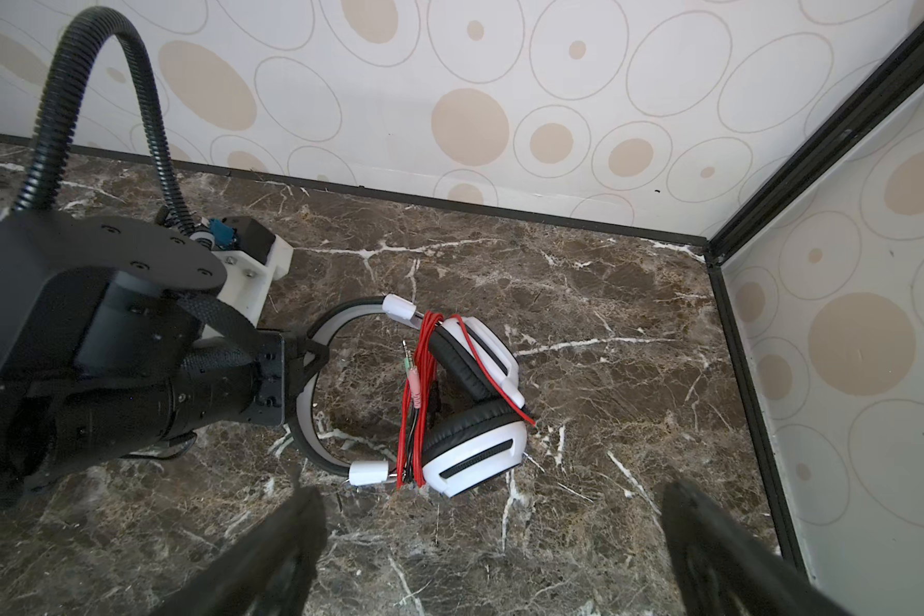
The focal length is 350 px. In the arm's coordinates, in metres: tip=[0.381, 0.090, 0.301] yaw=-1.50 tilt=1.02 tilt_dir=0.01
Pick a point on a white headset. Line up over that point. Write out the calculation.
White headset: pixel (472, 446)
Spot straight below the gripper: (464, 520)
Offset right in the image ≈ 0.002 m
Offset up in the image ≈ 0.044 m
Image right, in the arm's axes = (cos(yaw), sin(yaw)) = (cos(-1.50), sin(-1.50)) = (0.071, -0.997)
Image up, in the arm's axes = (-sin(yaw), cos(yaw)) = (0.997, 0.071)
Move = offset right × image right + offset up × image up = 0.002 × (0.071, -0.997) + 0.044 × (0.997, 0.071) = (0.044, 0.001) m
New position = tip + move = (0.381, 0.090) + (0.044, 0.001) = (0.425, 0.091) m
Distance to move = √(0.044² + 0.001²) = 0.044 m
Lined up to begin with (within 0.02 m)? 0.044 ≥ 0.02, so no
